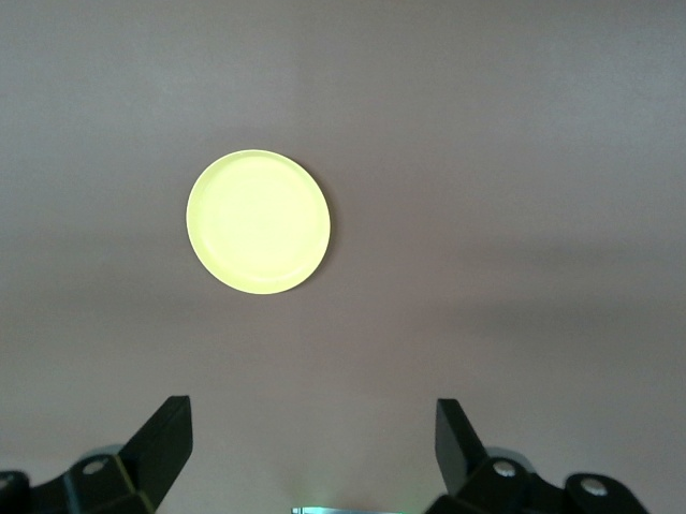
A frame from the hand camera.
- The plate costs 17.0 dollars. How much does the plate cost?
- The plate costs 17.0 dollars.
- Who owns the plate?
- I can't tell who owns the plate from the photo.
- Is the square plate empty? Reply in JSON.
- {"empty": true, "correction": "The plate is round, not square."}
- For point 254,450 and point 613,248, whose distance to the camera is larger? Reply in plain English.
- Point 254,450 lies farther out.
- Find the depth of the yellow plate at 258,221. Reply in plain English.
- That's 542 millimeters.
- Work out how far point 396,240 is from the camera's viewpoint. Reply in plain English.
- Point 396,240 sits about 534 millimeters away.
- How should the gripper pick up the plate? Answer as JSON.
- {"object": "plate", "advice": "Grip it gently by the rim and keep it level while lifting."}
